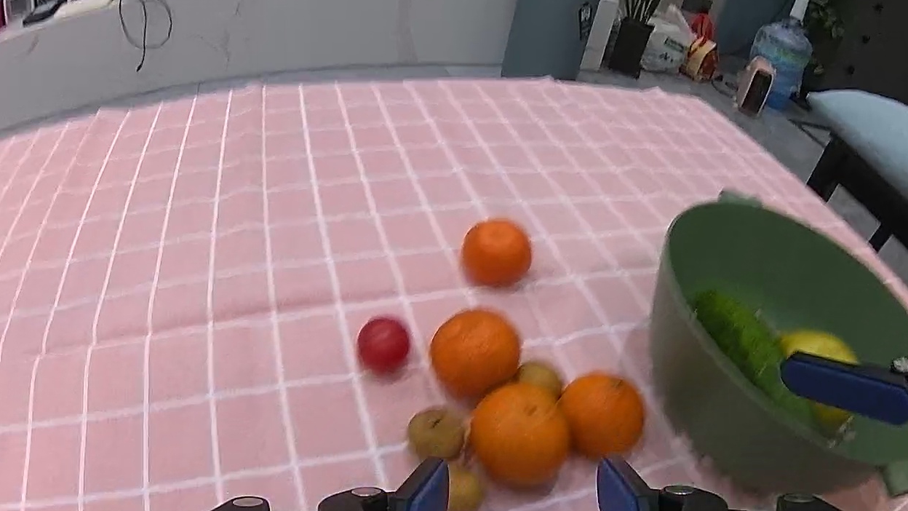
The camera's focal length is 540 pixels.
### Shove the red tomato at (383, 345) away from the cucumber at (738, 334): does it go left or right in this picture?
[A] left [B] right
[A]

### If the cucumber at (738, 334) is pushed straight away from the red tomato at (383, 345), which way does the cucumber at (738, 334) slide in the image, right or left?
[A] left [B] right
[B]

